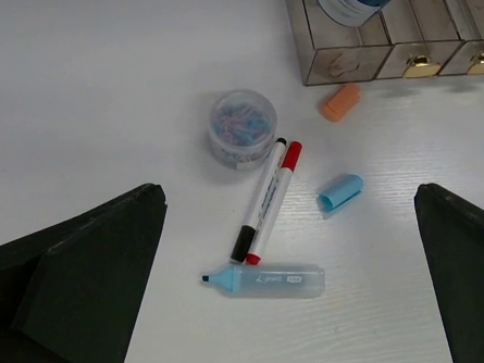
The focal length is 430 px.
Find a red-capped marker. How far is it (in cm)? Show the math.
Pixel: (292, 158)
Edge pixels: (252, 263), (297, 143)
Size in the image = √((297 - 252)² + (263 - 143)²) = 128 px
True size ≈ 11.9 cm
Distance from the camera = focal length · true size / size in the image = 430 · 11.9 / 128 = 40.0 cm
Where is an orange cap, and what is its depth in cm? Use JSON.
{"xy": [347, 96], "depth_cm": 43.5}
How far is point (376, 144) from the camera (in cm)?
43.6
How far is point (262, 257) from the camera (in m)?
0.370
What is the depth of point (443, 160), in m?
0.443
